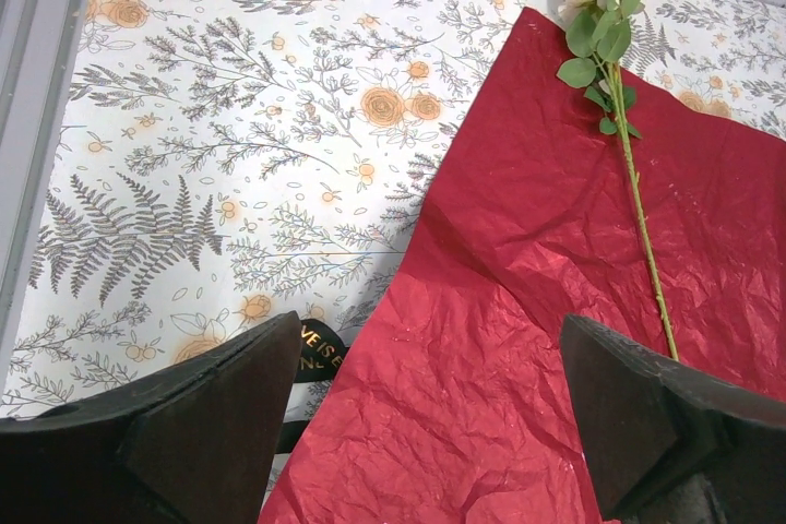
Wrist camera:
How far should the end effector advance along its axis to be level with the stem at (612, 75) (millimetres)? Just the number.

377

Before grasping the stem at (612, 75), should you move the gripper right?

Yes

